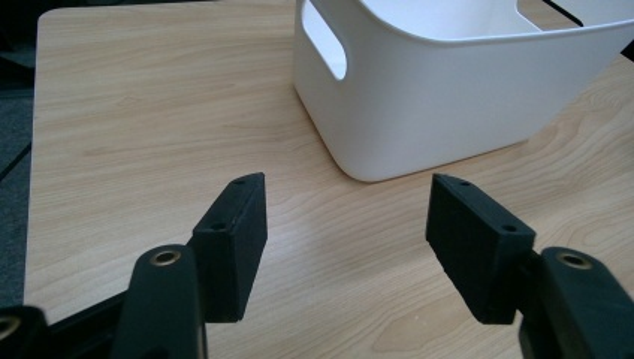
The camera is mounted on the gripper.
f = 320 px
bin (x, y): (449, 83)
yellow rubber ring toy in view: 0
